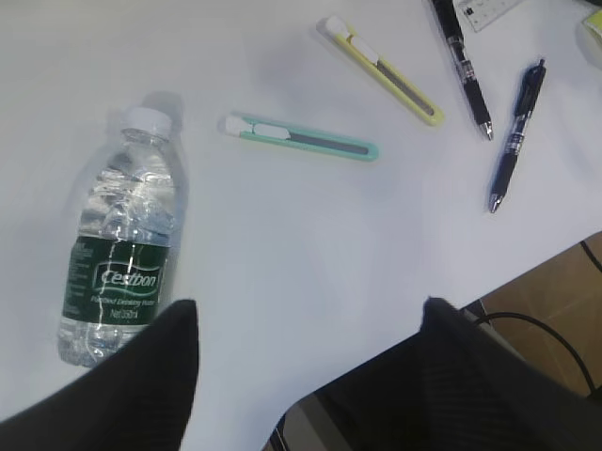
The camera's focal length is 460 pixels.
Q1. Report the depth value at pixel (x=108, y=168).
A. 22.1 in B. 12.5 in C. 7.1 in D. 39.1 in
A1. B

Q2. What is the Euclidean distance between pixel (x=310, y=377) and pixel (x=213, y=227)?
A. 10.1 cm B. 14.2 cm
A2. B

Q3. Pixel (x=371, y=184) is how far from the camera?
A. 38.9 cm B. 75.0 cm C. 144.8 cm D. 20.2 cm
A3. A

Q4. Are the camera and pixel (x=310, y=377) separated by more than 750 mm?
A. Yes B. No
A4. B

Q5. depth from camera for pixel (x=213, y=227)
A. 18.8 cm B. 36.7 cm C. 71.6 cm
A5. B

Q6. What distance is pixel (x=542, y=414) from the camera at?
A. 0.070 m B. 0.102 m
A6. A

